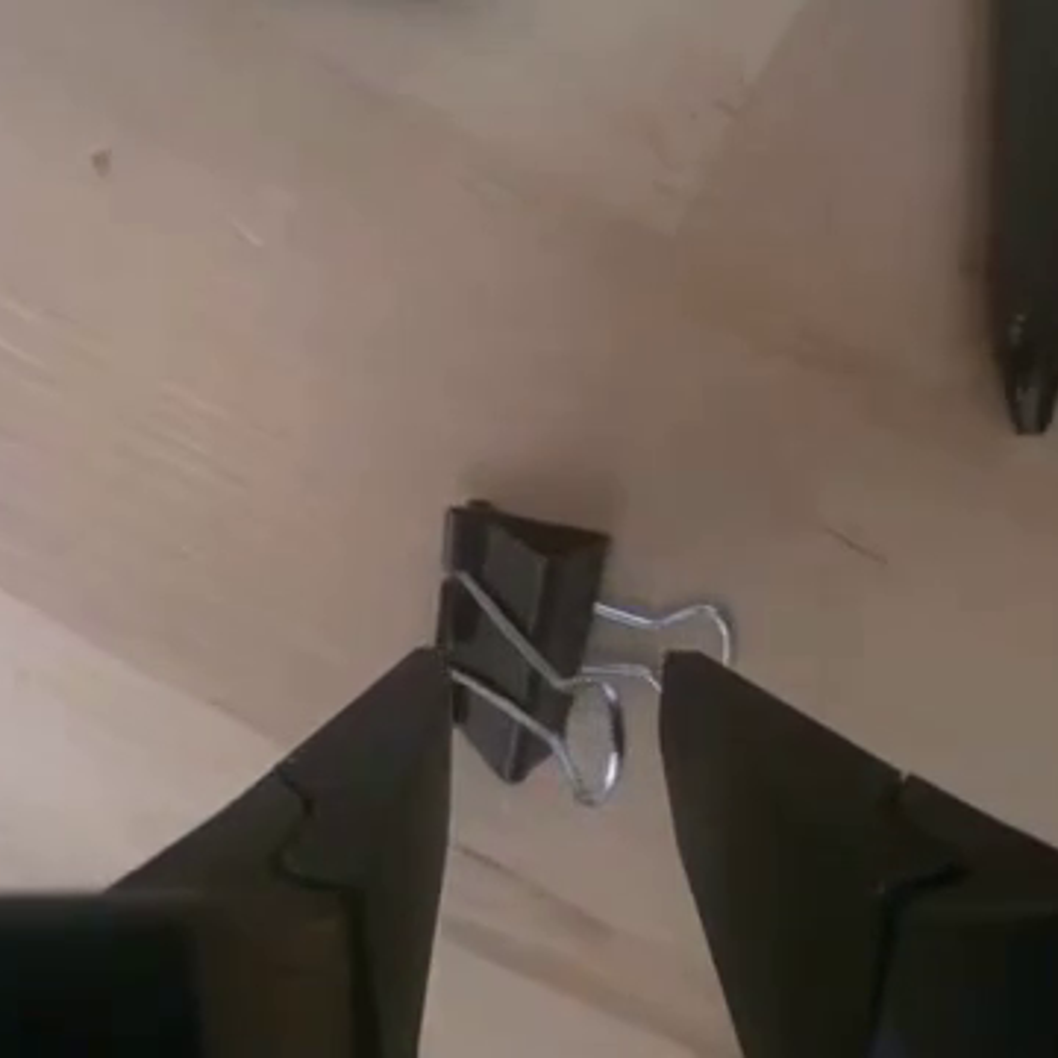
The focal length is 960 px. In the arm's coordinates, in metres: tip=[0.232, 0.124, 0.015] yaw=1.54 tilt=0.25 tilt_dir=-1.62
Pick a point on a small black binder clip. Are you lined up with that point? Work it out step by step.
Small black binder clip: pixel (518, 674)
Where the gripper would land: (600, 618)
Gap right in the picture ≈ -0.010 m
Gap up in the picture ≈ -0.007 m
Picture right, in the arm's axes = (cos(yaw), sin(yaw)) = (cos(1.54), sin(1.54)) = (0.031, 1.000)
Picture up, in the arm's axes = (-sin(yaw), cos(yaw)) = (-1.000, 0.031)
Move = gap right * picture right + gap up * picture up = -0.010 * (0.031, 1.000) + (-0.007) * (-1.000, 0.031) = (0.007, -0.010) m
Target = tip + move = (0.232, 0.124) + (0.007, -0.010) = (0.239, 0.114) m
Distance to move = sqrt(0.007^2 + (-0.010)^2) = 0.012 m
Lined up (within 0.02 m)? 0.012 < 0.02, so yes
